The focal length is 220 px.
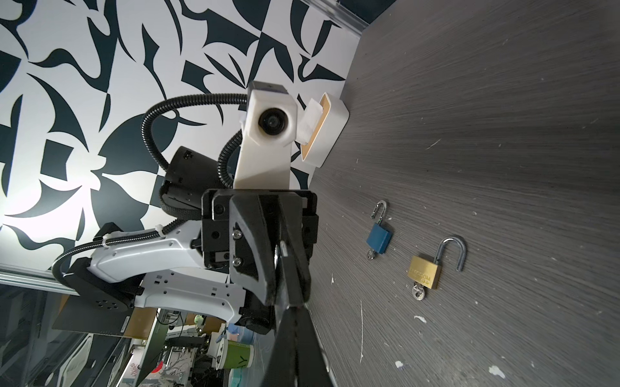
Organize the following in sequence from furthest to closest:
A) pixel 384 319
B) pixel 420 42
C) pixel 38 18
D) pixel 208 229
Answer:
1. pixel 38 18
2. pixel 420 42
3. pixel 384 319
4. pixel 208 229

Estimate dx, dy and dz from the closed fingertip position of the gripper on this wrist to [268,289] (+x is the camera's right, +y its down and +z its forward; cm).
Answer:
(-1.3, -0.5, 1.8)

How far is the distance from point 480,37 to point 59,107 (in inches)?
36.38

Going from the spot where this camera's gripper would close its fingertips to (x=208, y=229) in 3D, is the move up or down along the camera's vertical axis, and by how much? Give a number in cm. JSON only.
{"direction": "up", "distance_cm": 2.5}

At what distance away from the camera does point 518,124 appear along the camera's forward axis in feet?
0.715

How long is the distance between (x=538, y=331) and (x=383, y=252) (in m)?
0.176

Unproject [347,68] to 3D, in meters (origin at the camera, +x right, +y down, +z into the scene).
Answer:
(0.177, -0.414, 0.749)

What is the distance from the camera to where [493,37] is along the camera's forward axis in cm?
26.8

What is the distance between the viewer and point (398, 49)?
0.459 m

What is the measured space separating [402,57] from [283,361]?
0.528 meters

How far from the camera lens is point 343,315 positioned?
37.9cm

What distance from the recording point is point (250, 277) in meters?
0.143

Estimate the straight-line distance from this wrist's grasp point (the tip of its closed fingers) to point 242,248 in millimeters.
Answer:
79

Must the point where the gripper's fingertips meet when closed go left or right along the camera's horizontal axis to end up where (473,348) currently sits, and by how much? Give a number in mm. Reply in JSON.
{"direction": "right", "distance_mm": 165}

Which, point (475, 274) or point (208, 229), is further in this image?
point (475, 274)

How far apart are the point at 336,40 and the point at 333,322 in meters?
0.777

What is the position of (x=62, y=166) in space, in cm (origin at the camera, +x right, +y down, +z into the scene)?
(-65.5, -7.9, 60.9)

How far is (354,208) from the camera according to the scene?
442mm

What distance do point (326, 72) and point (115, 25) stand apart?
604 mm

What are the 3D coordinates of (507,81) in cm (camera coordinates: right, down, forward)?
(23.2, -11.8, 23.8)

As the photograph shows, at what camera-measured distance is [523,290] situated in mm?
180

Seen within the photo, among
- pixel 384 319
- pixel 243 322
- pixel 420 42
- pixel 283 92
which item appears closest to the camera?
pixel 283 92

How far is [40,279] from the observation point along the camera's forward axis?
64.1 centimetres

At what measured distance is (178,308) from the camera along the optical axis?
41.9cm

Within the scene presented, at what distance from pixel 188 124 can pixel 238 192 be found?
0.607 meters

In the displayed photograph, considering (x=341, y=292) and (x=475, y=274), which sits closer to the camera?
(x=475, y=274)

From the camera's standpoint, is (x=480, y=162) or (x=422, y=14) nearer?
(x=480, y=162)
